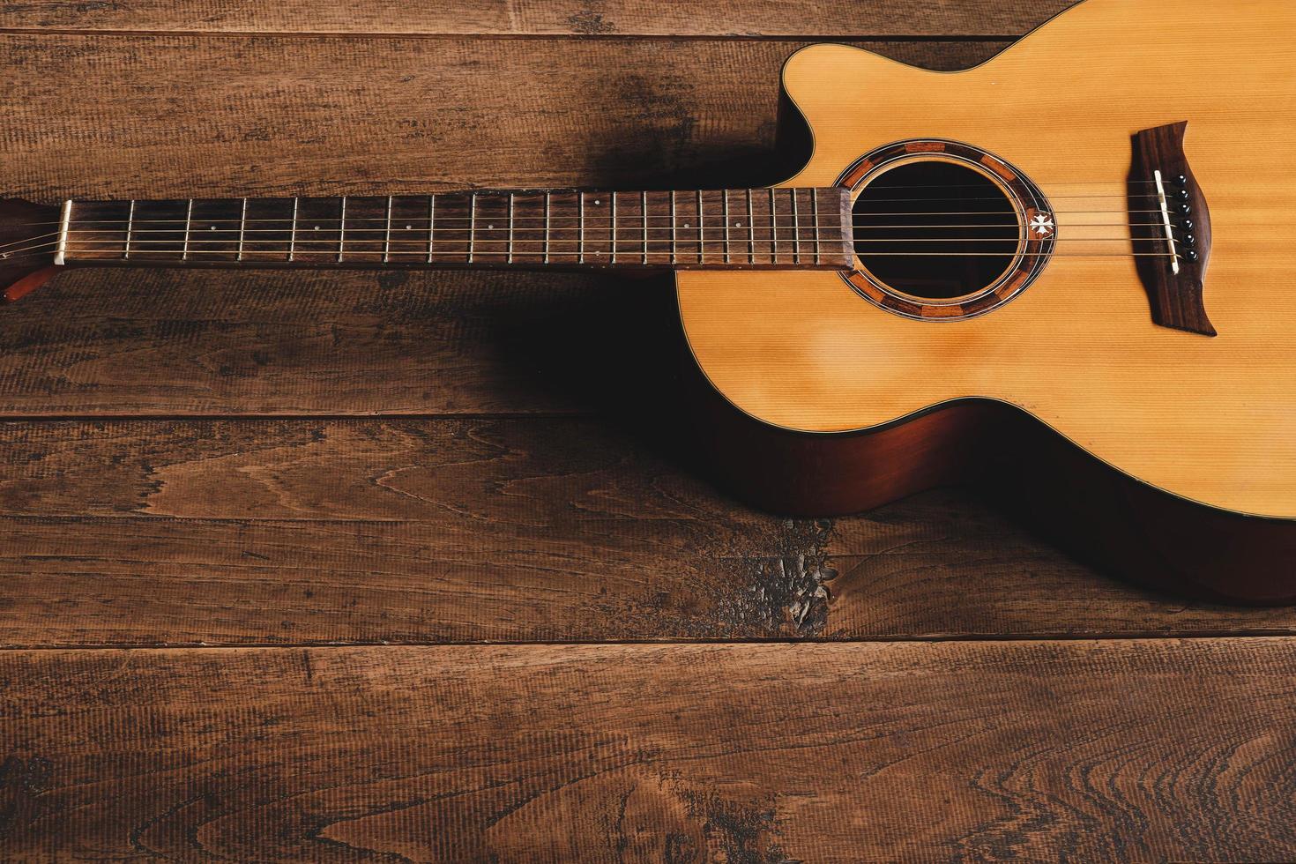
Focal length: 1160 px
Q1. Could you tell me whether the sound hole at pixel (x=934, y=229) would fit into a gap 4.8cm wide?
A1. nope

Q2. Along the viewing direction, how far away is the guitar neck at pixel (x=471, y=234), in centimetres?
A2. About 66.9cm from the camera.

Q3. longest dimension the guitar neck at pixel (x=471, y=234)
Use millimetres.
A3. It's 452mm long.

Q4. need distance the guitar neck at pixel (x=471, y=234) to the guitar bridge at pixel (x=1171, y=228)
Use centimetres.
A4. roughly 40.6cm

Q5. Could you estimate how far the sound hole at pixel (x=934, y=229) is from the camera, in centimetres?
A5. It's about 74.2cm away.

